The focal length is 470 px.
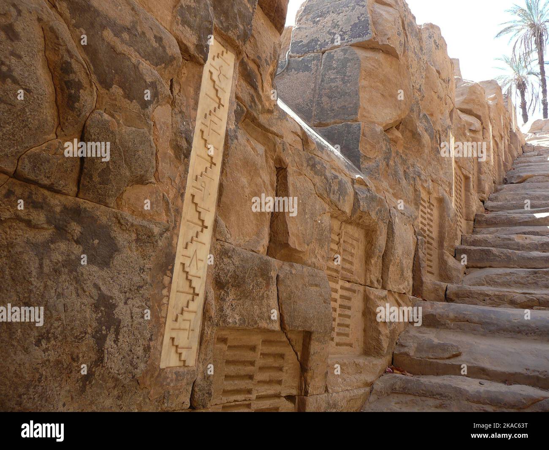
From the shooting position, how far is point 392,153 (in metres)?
6.20

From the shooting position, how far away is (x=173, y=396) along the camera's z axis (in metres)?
2.40

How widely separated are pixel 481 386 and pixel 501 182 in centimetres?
996

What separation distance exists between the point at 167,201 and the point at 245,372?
4.70 ft

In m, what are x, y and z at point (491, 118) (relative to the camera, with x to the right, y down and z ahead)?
(5.84, -2.85, 12.62)

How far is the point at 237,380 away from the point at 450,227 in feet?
18.7

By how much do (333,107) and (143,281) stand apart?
4.47m

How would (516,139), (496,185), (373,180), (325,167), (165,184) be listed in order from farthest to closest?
(516,139), (496,185), (373,180), (325,167), (165,184)

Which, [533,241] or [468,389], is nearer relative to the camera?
[468,389]

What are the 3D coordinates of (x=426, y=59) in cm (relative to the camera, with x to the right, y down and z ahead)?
(250, -272, 773)

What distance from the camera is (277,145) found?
11.8ft

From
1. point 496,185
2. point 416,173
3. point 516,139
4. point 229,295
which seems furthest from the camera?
point 516,139

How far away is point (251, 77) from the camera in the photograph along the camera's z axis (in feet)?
11.0

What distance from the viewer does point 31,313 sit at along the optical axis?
1.70 metres

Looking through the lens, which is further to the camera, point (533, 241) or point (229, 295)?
point (533, 241)

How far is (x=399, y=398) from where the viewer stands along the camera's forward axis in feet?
15.0

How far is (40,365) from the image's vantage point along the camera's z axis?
172 centimetres

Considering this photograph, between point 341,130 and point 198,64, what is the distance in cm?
343

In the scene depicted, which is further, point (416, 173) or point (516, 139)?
point (516, 139)

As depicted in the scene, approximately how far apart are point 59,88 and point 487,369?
4.57 meters

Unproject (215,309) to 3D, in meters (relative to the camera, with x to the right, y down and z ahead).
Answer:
(-0.35, 0.51, 2.79)

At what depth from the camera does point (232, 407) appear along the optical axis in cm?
307

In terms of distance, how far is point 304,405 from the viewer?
3643mm
